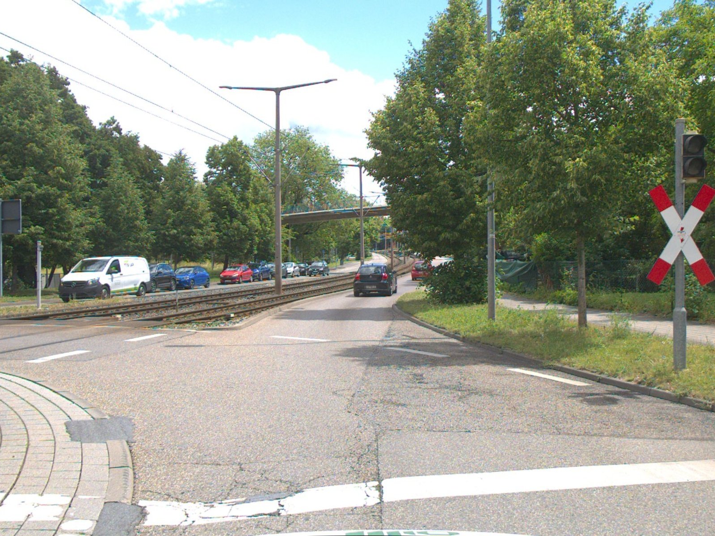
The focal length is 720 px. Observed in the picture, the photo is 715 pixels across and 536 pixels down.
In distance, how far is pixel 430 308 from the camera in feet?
68.0

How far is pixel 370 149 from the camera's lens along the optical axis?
2326 cm

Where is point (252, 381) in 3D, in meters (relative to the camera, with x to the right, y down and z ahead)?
(-1.36, 1.40, 9.37)

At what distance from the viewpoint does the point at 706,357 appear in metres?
9.71

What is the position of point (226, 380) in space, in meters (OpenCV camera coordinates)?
(-1.70, 1.39, 9.38)

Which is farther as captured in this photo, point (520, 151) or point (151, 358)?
point (520, 151)

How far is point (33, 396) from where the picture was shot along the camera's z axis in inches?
312

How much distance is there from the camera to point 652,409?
7839 mm

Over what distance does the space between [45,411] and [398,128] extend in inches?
670

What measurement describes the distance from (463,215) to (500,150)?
9.00 m

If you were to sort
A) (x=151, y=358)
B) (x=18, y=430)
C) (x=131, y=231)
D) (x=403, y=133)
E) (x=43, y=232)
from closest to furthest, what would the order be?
(x=18, y=430) → (x=151, y=358) → (x=403, y=133) → (x=43, y=232) → (x=131, y=231)

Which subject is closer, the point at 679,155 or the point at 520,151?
the point at 520,151

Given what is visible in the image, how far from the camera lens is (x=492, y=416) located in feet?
23.9

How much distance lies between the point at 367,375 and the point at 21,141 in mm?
30747

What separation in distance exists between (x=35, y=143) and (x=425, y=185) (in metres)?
22.1

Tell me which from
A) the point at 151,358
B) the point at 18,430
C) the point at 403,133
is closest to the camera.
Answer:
the point at 18,430

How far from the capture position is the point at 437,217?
21.7 m

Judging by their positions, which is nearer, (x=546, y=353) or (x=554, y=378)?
(x=554, y=378)

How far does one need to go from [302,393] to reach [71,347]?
621 centimetres

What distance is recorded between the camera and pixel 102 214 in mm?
44710

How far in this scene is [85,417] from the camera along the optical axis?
700 centimetres

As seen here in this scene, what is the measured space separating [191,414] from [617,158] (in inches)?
340

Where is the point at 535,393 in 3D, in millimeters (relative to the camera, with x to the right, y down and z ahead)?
(2136, 1440, 8666)
